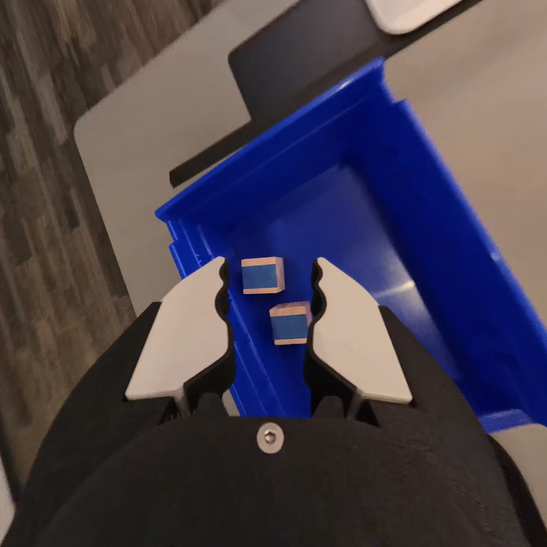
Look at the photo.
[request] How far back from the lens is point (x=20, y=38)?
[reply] 147.3 centimeters
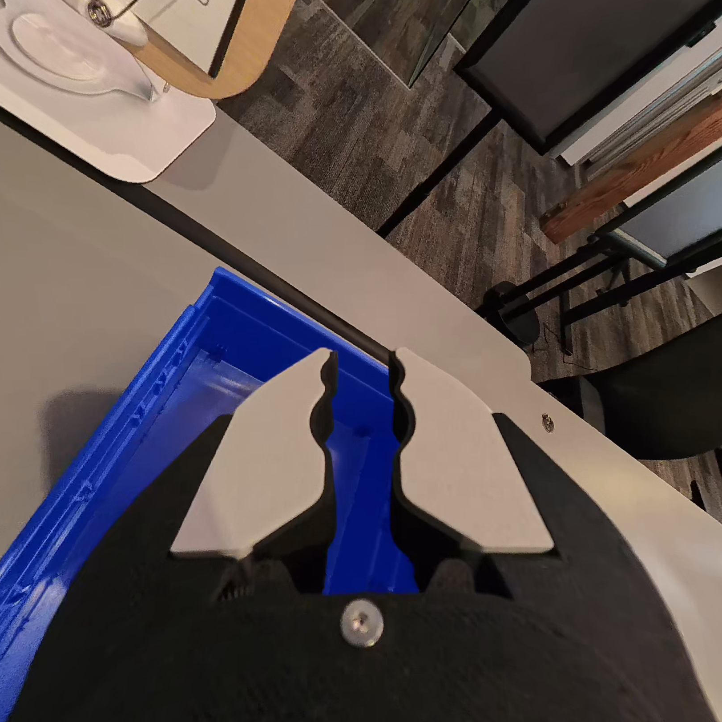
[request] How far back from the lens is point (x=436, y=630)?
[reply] 4.8 centimeters
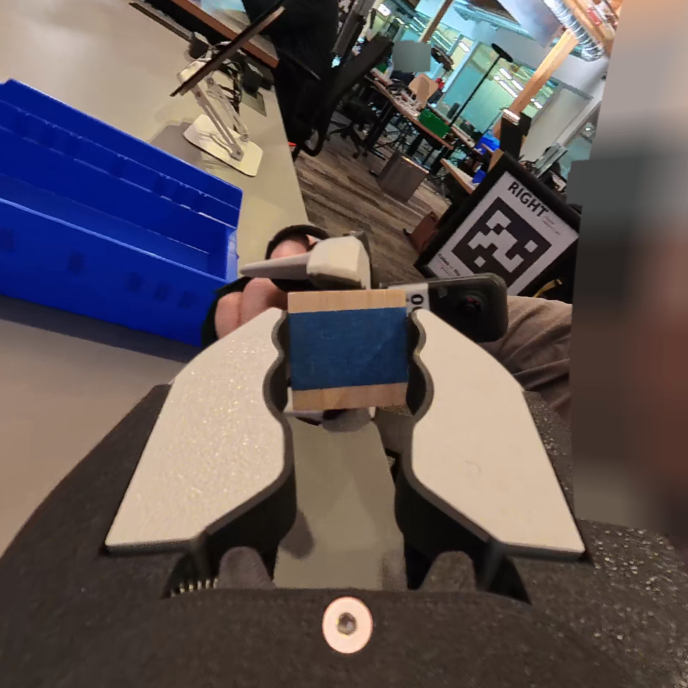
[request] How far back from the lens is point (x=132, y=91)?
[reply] 89.0 centimeters
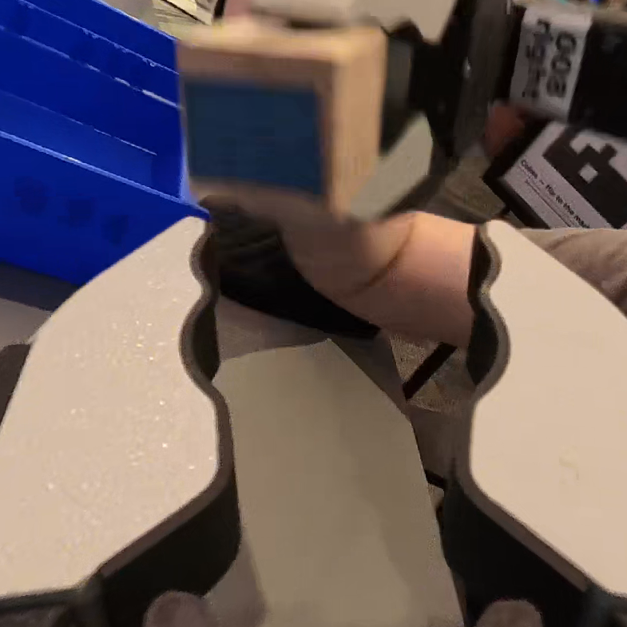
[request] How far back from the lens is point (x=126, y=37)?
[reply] 50.6 centimeters
